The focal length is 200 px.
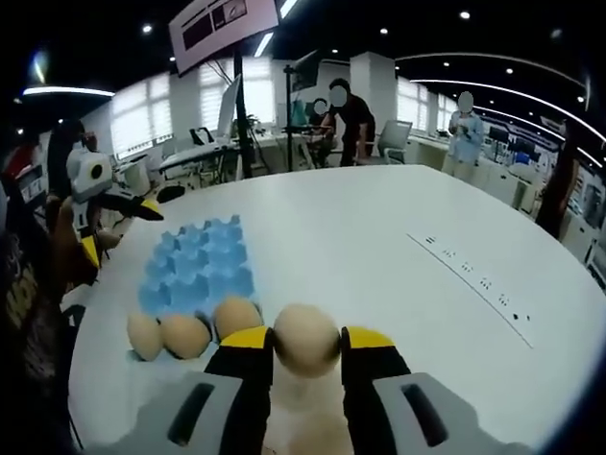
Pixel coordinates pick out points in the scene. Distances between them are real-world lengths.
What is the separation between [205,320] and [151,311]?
7.4 centimetres

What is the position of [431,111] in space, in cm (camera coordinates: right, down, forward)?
(373.5, -343.6, 435.3)

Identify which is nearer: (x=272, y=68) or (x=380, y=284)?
(x=380, y=284)

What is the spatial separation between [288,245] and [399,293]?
17.1 cm

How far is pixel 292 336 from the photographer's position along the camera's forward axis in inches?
3.77

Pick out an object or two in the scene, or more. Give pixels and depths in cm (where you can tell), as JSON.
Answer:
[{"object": "tan egg", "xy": [305, 340], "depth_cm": 9.3}, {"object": "blue egg tray", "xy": [193, 270]}]

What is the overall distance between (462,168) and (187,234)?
100.79 inches

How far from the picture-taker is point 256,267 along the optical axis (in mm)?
263

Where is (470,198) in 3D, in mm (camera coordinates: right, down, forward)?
(535, -99, 485)

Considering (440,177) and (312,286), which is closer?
(312,286)

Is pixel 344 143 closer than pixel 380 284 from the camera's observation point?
No

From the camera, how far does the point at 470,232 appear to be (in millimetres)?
316

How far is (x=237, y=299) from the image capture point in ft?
0.51

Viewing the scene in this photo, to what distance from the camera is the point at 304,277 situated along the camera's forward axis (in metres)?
0.24

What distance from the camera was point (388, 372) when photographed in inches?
2.26

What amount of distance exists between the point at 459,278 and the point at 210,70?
484.8cm

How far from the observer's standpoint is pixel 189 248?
254 mm

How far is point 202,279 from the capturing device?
0.19 m
